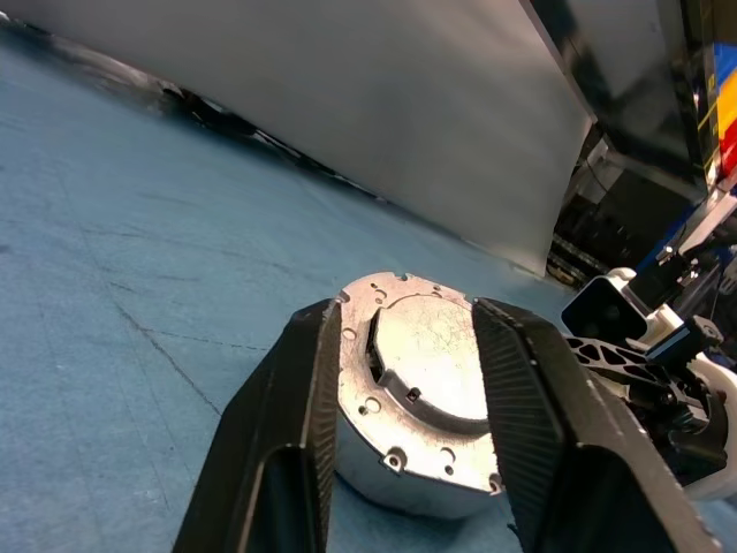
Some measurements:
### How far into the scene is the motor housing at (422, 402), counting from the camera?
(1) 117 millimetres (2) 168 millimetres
2

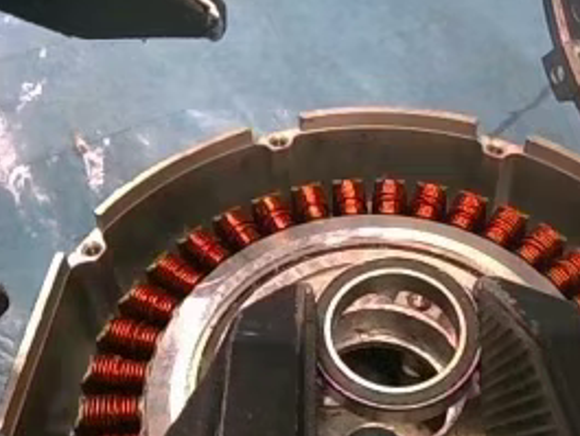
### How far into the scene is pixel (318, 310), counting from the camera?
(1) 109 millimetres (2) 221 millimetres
1

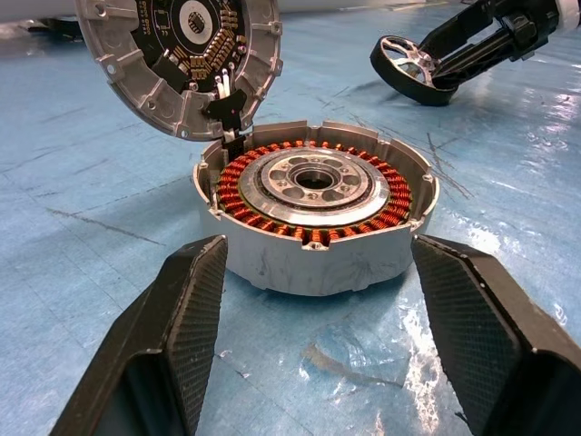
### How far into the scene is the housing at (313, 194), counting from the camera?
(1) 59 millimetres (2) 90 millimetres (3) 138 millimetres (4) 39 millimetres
3

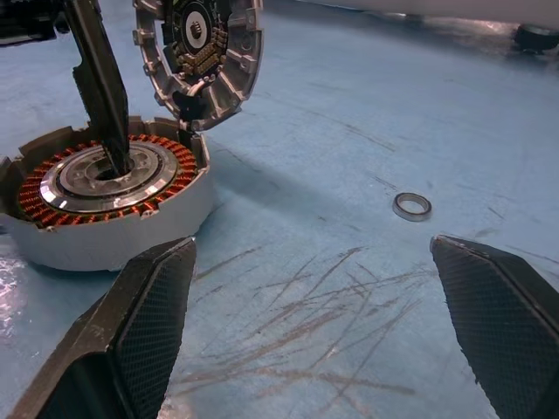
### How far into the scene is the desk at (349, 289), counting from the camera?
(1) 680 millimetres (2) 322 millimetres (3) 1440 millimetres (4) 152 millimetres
4

